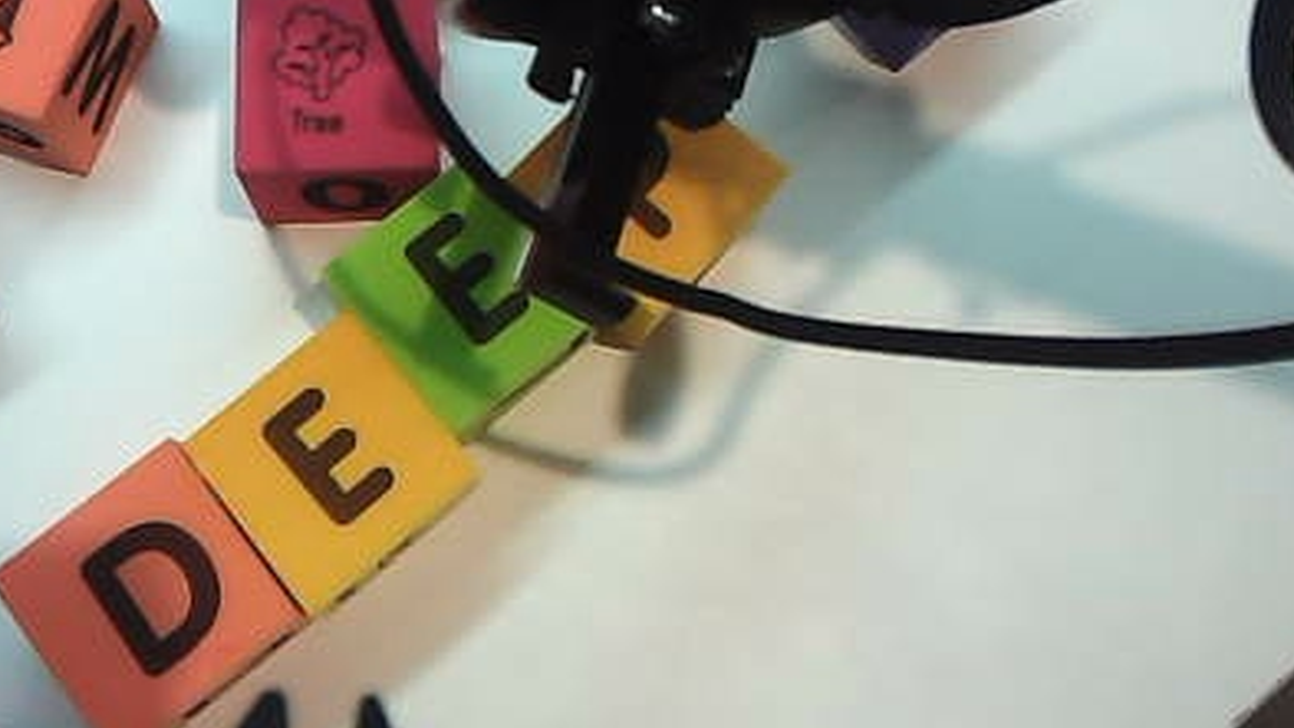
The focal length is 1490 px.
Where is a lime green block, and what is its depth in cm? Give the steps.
Position in the image: (429, 275)
Endpoints: (390, 216), (532, 380)
Size in pixels = sqrt((532 - 390)^2 + (380 - 216)^2) = 217 px
Physical size ≈ 5.2 cm
Depth = focal length * physical size / size in pixels = 1490 * 5.2 / 217 = 35.7 cm
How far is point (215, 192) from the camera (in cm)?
41.5
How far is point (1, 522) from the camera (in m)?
0.39
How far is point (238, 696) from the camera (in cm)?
37.7
